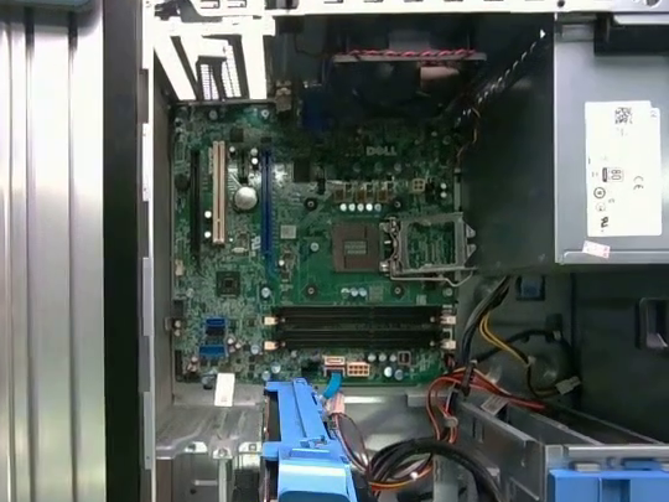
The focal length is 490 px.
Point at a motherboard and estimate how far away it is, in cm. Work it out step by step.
Pixel: (320, 244)
Edge pixels: (174, 244), (468, 246)
Size in the image = √((468 − 174)² + (246 − 244)²) = 294 px
Actual size ≈ 24.6 cm
Distance = focal length × actual size ÷ size in the image = 490 × 24.6 ÷ 294 = 41.0 cm
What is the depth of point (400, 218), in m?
0.416
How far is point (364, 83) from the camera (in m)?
0.319
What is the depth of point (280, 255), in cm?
42.4
